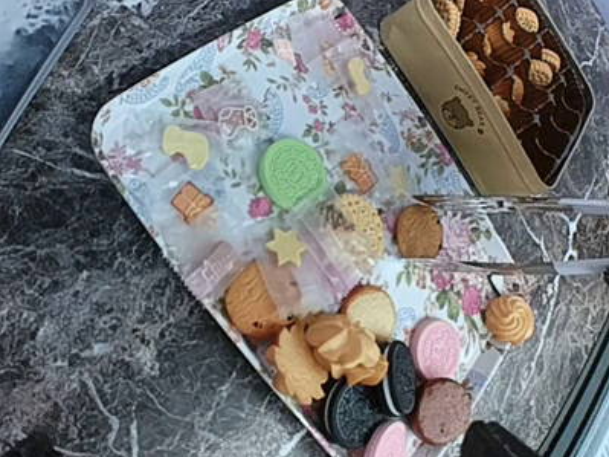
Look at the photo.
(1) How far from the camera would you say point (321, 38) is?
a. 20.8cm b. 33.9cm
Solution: b. 33.9cm
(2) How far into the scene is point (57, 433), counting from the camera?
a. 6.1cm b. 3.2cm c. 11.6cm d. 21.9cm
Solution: d. 21.9cm
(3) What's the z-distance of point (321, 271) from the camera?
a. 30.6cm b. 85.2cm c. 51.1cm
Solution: a. 30.6cm
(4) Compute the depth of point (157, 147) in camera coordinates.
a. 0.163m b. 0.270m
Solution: b. 0.270m
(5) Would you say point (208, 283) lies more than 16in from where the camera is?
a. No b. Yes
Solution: a. No
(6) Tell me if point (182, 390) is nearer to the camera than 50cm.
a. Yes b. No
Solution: a. Yes
